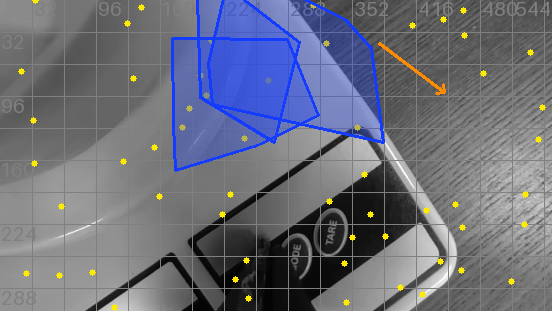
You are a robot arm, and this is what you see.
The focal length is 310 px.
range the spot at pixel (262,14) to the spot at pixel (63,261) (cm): 10.3
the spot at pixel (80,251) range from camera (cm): 9.4
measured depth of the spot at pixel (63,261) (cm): 9.4
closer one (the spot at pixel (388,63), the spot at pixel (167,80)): spot at pixel (167,80)
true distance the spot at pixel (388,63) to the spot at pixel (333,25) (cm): 2.8
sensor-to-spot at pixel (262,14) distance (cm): 10.5
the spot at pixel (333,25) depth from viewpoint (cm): 13.0
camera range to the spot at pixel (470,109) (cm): 12.6
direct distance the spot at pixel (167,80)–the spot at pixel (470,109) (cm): 11.8
